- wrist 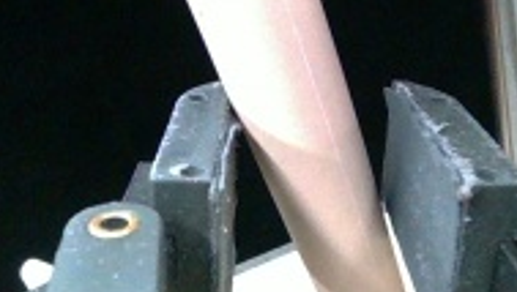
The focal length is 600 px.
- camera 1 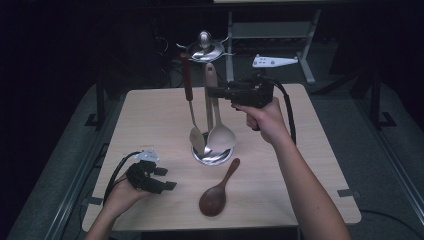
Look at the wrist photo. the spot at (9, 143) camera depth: 1095 millimetres
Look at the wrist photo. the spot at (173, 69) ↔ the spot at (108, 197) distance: 293 millimetres
